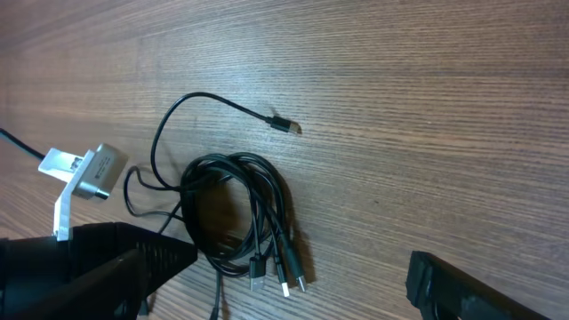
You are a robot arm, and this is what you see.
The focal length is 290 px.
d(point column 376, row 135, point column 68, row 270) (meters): 0.23
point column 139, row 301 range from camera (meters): 0.09
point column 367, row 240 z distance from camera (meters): 0.21
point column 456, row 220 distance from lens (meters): 0.19
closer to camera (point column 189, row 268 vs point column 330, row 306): point column 330, row 306
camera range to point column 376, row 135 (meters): 0.21
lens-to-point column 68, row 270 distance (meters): 0.19
